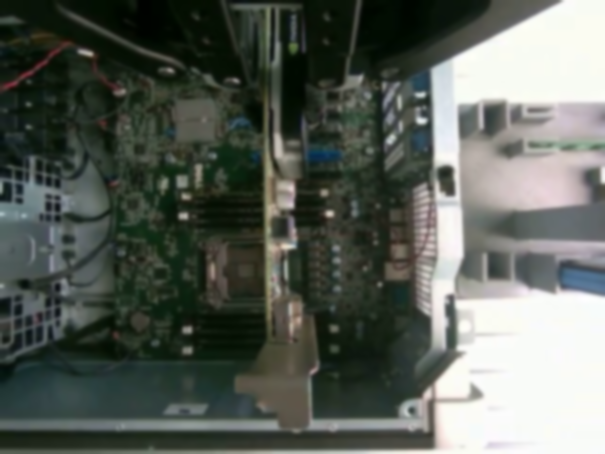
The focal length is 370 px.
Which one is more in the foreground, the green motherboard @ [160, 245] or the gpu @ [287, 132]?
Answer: The gpu sits closer.
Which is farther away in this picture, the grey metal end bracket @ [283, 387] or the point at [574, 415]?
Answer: The farther one is the point at [574, 415].
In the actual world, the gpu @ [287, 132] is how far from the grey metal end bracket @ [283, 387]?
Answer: Estimated: 8.7 centimetres.
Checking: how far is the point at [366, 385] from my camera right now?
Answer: Estimated at 31.1 centimetres.
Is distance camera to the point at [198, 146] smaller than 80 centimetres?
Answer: yes
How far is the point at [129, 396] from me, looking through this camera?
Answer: Somewhere near 29.7 centimetres.
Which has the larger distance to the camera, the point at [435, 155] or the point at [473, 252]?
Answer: That would be the point at [473, 252].
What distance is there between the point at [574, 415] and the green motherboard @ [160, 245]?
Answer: Approximately 47.8 centimetres.
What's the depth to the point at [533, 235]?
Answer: I'd say 36.6 centimetres.
